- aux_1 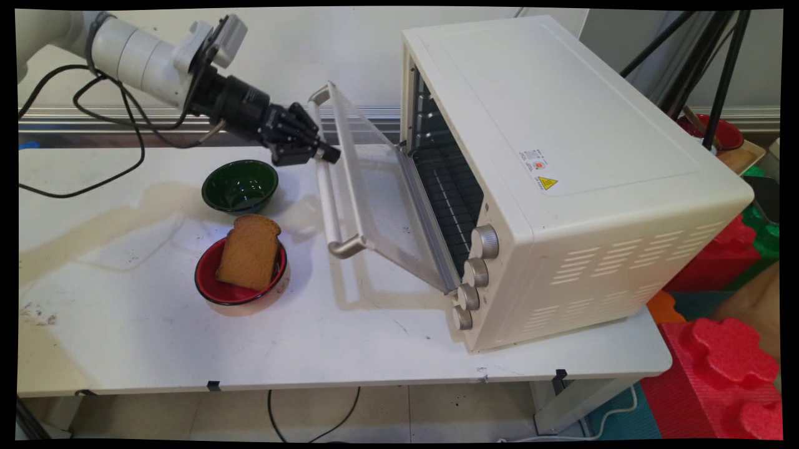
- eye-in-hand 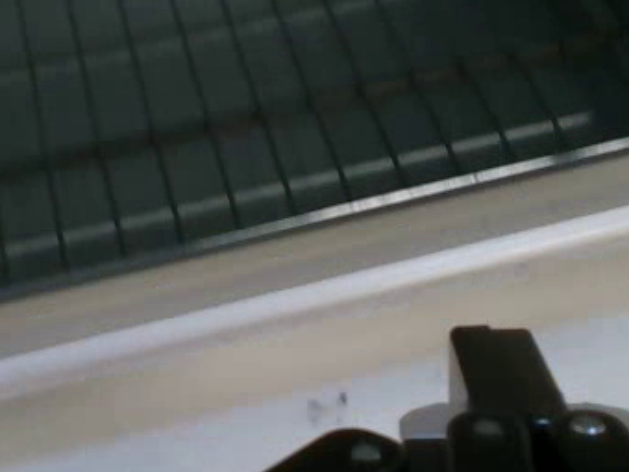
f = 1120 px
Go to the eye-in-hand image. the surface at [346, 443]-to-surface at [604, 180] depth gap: 32.0 cm
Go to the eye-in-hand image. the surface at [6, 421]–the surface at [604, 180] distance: 25.8 cm
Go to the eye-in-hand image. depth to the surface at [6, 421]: 44.5 cm
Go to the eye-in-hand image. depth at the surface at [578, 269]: 47.9 cm
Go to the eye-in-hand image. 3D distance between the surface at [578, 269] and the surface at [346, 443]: 36.1 cm
